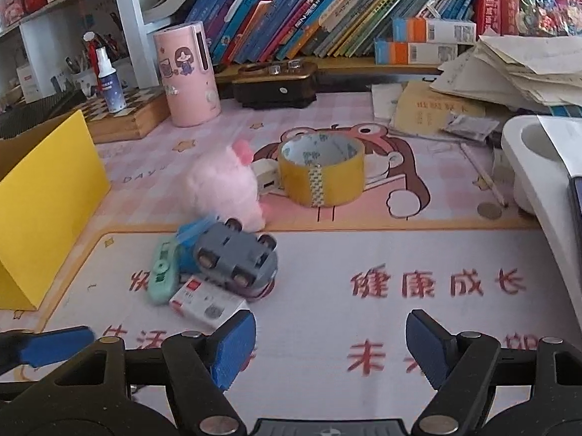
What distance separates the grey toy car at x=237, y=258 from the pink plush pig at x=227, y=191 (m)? 0.067
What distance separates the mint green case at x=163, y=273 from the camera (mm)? 286
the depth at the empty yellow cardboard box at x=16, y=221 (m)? 0.257
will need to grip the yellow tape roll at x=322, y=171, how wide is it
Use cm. 8.4
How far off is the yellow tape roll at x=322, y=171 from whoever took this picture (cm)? 33.5
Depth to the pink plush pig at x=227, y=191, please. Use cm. 29.6
